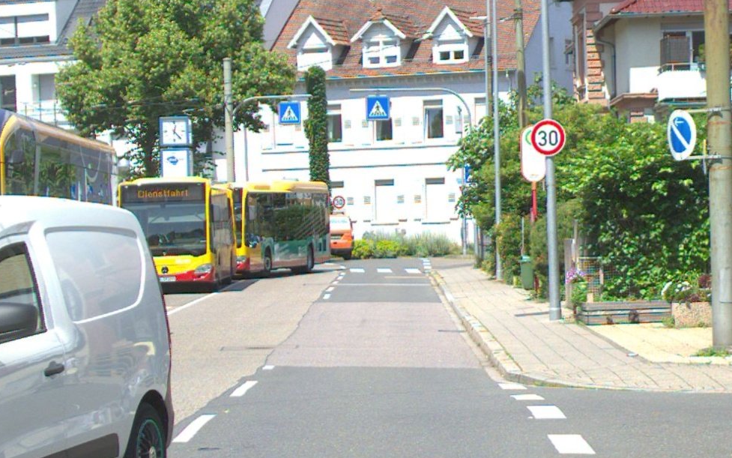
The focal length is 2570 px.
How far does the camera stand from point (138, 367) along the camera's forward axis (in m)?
14.3

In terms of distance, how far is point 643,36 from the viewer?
3043 inches

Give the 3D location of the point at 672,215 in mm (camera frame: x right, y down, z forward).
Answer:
(4945, -215, 41349)

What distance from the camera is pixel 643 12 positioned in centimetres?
7264

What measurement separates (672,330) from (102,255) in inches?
922

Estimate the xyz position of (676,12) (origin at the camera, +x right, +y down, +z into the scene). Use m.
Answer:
(8.79, -6.09, 72.62)

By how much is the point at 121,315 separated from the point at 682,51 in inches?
2373

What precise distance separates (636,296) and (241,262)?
2792 cm

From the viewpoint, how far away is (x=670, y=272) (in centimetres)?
4146

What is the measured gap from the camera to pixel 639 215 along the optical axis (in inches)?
1635

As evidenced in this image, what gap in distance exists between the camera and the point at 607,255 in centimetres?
4151

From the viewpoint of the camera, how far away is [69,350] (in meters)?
13.4

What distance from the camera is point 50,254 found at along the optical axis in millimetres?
13799

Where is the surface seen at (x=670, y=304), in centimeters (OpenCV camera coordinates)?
(481, 119, 4043)

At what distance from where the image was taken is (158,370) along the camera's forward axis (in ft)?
48.3
